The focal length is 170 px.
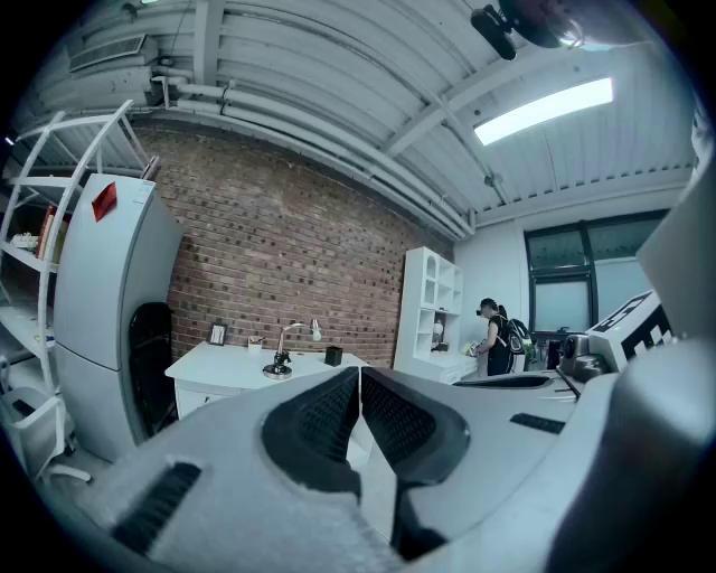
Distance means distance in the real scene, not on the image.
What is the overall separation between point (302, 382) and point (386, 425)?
0.169 ft

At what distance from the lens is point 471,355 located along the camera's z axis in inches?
69.48

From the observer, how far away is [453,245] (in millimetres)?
2703

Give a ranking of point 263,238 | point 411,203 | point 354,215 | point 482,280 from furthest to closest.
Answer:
point 482,280, point 411,203, point 354,215, point 263,238

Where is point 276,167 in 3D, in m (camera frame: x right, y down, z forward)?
(-0.727, -1.059, 1.245)

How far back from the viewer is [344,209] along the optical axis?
1590mm

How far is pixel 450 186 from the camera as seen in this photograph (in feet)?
6.426

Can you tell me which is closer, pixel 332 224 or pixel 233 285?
pixel 233 285

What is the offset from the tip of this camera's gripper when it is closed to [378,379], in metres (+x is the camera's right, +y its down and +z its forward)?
(0.004, 0.001, -0.021)

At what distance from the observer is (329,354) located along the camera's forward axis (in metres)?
1.095

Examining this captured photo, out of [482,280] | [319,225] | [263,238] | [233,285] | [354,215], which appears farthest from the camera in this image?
[482,280]

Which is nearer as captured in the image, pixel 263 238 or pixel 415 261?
pixel 263 238

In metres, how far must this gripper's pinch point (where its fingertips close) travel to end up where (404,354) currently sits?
1.734

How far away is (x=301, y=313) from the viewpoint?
1313 mm

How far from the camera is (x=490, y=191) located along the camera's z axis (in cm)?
185.5

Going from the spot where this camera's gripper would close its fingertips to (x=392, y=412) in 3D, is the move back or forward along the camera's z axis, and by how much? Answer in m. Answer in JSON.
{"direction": "back", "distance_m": 0.039}

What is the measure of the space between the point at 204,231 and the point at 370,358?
182.8 centimetres

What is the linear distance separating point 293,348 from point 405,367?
3.634 ft

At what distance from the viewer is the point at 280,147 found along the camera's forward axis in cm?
125.9

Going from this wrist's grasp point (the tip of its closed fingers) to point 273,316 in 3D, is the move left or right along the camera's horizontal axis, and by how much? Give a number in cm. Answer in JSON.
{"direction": "left", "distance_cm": 65.1}

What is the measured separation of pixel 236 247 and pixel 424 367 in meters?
1.879

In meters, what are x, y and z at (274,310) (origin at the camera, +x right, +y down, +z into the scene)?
(-0.636, 0.192, 1.202)

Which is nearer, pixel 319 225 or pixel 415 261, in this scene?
pixel 319 225

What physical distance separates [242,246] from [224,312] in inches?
19.62

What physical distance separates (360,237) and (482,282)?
6.293 ft

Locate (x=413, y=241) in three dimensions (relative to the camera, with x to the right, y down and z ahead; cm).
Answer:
(72.1, -58.1, 211.4)

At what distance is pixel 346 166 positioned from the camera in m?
1.455
